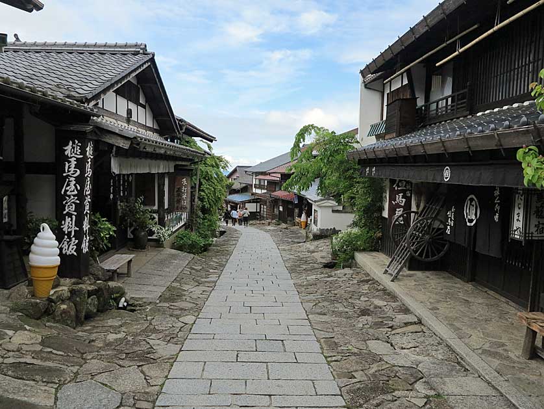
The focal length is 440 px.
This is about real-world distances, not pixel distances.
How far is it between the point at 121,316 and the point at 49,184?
3240 millimetres

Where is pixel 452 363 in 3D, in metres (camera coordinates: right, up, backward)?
(2.61, -2.29, -6.38)

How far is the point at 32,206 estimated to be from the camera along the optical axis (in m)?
9.21

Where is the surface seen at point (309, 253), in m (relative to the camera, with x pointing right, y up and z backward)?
(1.78, -2.35, -21.06)

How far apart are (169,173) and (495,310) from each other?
46.8 ft

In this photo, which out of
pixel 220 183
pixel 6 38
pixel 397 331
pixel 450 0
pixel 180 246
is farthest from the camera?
pixel 220 183

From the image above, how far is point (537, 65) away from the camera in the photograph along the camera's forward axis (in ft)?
27.8

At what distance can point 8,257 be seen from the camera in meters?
7.46

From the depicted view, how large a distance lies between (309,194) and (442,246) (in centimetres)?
2164

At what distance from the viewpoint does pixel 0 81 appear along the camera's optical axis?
19.3 feet

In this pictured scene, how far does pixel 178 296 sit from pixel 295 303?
2.81 m

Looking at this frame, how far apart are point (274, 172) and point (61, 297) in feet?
152

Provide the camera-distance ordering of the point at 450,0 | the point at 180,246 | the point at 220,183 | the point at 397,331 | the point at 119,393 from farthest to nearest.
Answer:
1. the point at 220,183
2. the point at 180,246
3. the point at 450,0
4. the point at 397,331
5. the point at 119,393

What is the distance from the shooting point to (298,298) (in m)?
11.0

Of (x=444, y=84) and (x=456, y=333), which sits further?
(x=444, y=84)

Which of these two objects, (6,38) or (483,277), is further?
(483,277)

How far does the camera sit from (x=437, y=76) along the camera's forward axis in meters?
13.4

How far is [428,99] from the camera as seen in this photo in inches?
539

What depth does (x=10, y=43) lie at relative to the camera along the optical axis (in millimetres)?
15359

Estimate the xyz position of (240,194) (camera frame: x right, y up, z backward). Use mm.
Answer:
(-5050, 1562, -70812)

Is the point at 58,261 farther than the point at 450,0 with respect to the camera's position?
No

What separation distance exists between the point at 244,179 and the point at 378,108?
5855 cm

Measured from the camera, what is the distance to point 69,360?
5723mm
